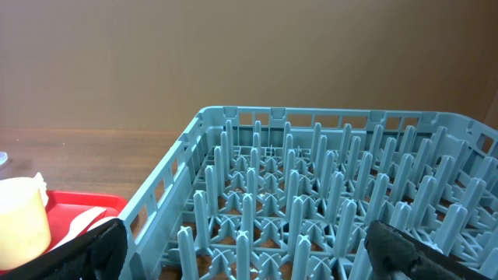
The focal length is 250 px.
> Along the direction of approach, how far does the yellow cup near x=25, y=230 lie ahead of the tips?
13.6 centimeters.
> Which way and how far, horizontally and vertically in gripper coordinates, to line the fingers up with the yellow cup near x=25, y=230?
24.5 centimeters to the left / 13.5 centimeters down.
